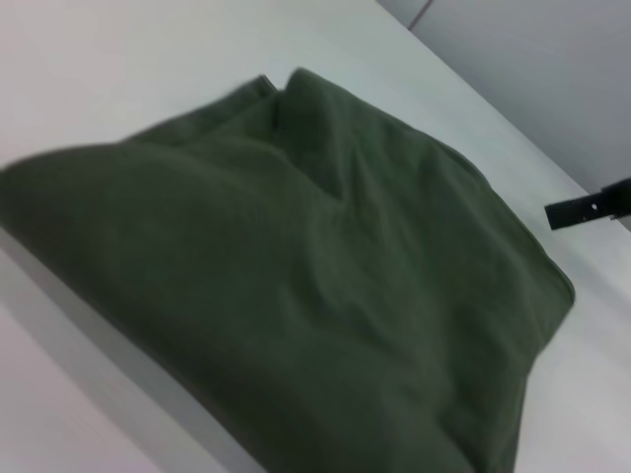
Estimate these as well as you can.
Estimate the distance between the camera and pixel x=398, y=380. Answer in a sentence.

It's about 240mm away.

If you stretched a string from pixel x=301, y=62 straight to pixel x=462, y=119, how long would it be? Answer in a sentence.

I get 210mm.

Depth estimate for pixel x=195, y=311, please. Tell me briefly.

Roughly 212mm.

Compared to pixel x=206, y=447, how much farther from the lens is pixel x=462, y=119? Tell me briefly.

Something like 398mm.

Pick the nearer of pixel x=455, y=126 and pixel x=301, y=62. Tell me briefly.

Pixel x=301, y=62, I think.

Work out how far pixel x=455, y=126 is from pixel x=206, y=447. Tell me briefly.

Approximately 447mm.

Give the 3D distance separating pixel x=186, y=257 and pixel x=195, y=311. Tell me briefly.

22mm

Find the distance between pixel x=186, y=257 and the camera. Answer in a sentence.

I'd estimate 222mm.

